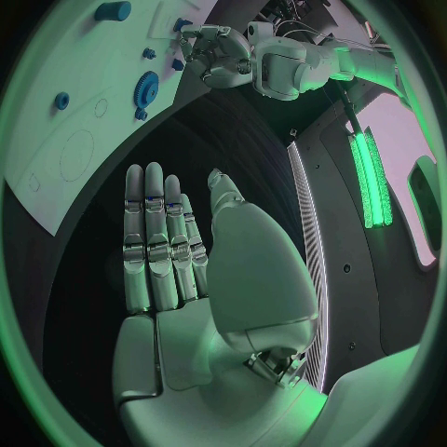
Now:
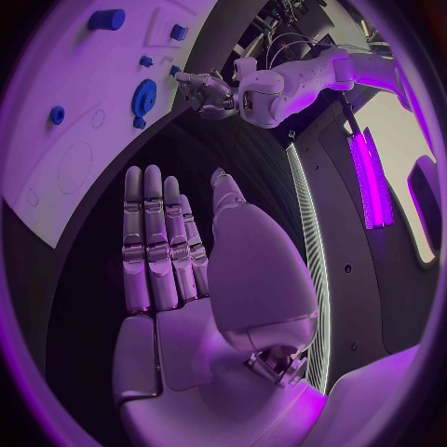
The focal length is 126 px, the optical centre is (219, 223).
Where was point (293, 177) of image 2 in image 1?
[294, 176]
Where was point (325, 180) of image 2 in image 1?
[326, 179]
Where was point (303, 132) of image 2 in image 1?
[304, 131]
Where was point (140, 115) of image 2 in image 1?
[142, 106]
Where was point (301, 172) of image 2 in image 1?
[302, 171]
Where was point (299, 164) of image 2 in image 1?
[300, 163]
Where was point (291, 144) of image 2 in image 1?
[293, 142]
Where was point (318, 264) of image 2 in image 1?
[317, 264]
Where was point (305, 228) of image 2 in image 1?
[305, 227]
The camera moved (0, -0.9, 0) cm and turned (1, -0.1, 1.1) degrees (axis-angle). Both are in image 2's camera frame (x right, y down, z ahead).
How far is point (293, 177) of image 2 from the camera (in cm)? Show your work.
In image 1: (294, 176)
Lens distortion: too large to triangulate
Depth by eye ≈ 216.9 cm
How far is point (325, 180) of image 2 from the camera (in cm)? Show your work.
In image 1: (326, 179)
Lens distortion: too large to triangulate
Depth by eye ≈ 147.2 cm
